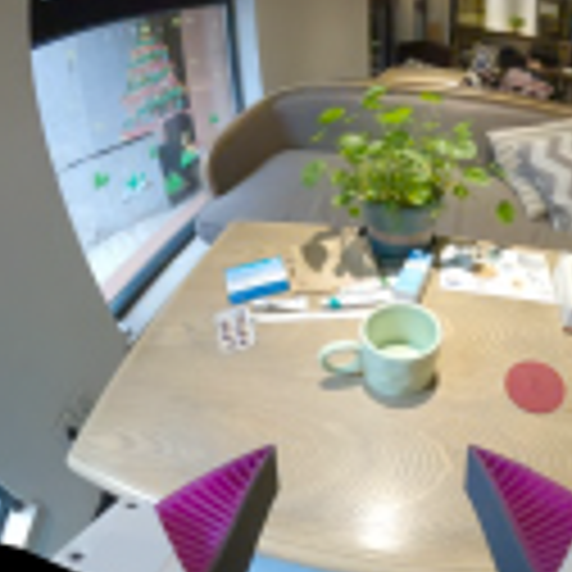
I need to know: is the table seen at (320, 456) nearer the camera than the plant seen at (397, 183) is? Answer yes or no.
Answer:
yes
distance camera the red coaster seen at (537, 388)
Answer in cm. Roughly is fine.
Answer:
44 cm
Report the depth value at the surface at (492, 429). Answer in cm. Roughly is fine.
Answer:
42 cm
how far away is the red coaster seen at (537, 388) from the plant seen at (397, 183)
Answer in cm. Roughly is fine.
Answer:
38 cm
